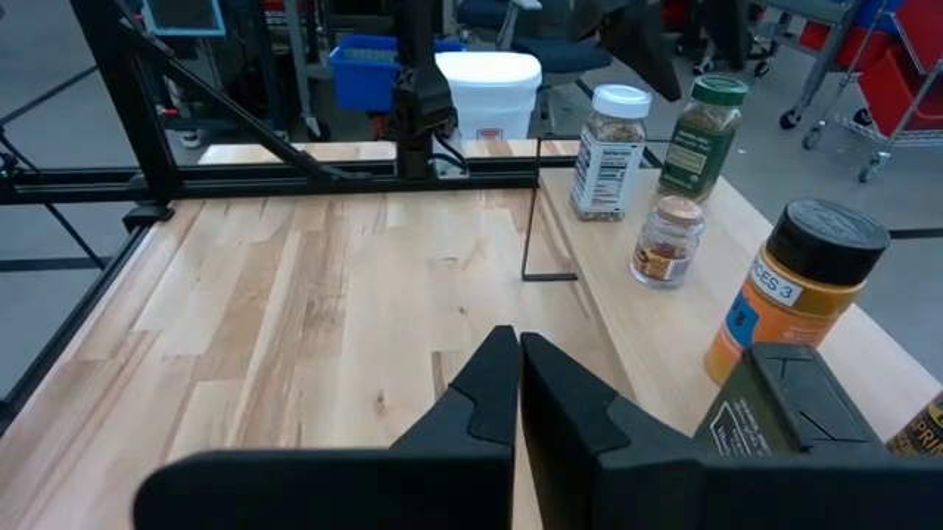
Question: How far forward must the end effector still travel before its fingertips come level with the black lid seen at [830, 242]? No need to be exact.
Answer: about 4 inches

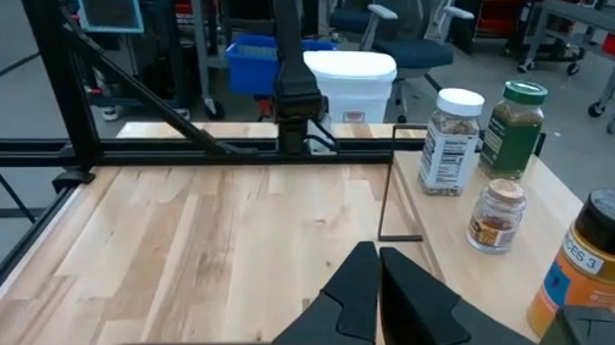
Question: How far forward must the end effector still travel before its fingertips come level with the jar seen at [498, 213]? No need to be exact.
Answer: about 9 inches

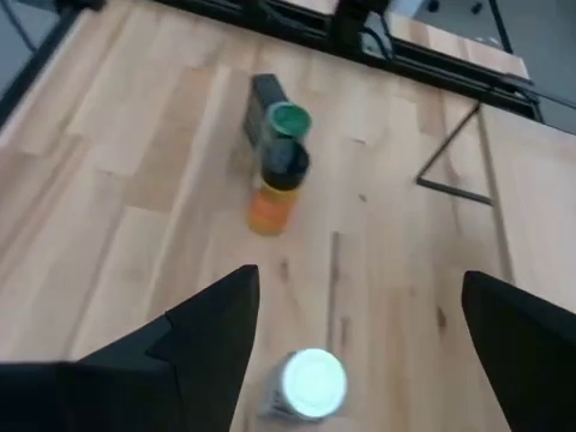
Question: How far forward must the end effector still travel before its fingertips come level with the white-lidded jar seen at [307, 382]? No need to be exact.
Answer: about 4 inches

